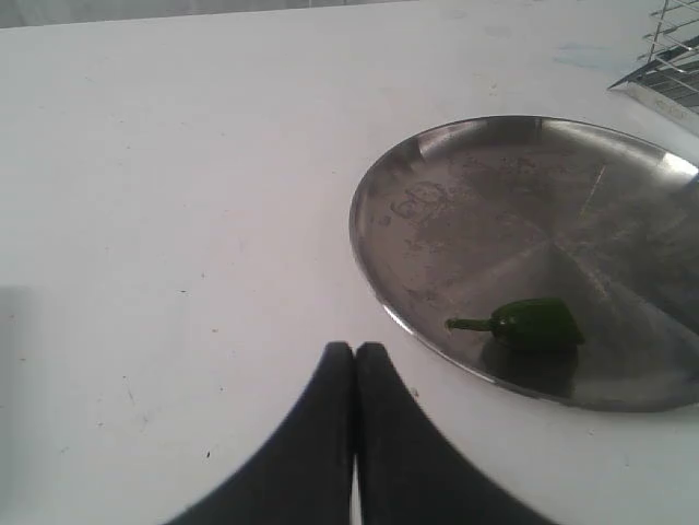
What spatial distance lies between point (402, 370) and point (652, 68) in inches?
17.11

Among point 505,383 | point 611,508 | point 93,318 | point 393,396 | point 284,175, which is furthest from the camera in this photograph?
point 284,175

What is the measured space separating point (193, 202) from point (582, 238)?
0.853 feet

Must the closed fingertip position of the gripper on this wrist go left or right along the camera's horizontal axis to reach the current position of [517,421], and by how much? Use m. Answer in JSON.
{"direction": "right", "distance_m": 0.076}

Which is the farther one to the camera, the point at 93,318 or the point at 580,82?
the point at 580,82

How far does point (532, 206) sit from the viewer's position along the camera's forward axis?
1.222 ft

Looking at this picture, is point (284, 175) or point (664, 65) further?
point (664, 65)

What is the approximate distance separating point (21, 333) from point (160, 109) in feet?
0.83

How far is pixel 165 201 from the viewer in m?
0.37

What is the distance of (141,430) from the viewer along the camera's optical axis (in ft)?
0.79

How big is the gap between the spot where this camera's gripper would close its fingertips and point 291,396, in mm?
145

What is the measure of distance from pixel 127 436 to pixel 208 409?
1.39 inches

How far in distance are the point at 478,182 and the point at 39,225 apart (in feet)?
0.99

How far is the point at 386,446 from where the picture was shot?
77 mm

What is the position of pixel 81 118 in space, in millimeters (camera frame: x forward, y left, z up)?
(467, 230, 103)

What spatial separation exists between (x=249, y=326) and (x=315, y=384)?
19.9 centimetres

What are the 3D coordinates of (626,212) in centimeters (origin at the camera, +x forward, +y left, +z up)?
(36.8, -18.9, 1.7)

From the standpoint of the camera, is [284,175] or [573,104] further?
[573,104]

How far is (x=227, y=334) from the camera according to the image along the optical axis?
28.4 centimetres

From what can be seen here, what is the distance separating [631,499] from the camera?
8.72 inches

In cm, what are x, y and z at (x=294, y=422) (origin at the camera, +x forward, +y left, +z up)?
(8.4, 0.8, -2.9)

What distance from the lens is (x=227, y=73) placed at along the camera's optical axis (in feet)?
1.77

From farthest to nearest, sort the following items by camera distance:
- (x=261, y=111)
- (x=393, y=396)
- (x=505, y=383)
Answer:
(x=261, y=111)
(x=505, y=383)
(x=393, y=396)

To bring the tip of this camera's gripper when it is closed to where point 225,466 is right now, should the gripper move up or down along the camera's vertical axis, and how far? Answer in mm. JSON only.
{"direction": "down", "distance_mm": 65}

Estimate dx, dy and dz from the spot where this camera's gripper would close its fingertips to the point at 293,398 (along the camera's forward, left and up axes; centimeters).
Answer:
(13.5, 2.8, -4.4)

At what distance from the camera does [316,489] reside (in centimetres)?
6.6

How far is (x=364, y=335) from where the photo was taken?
0.932 feet
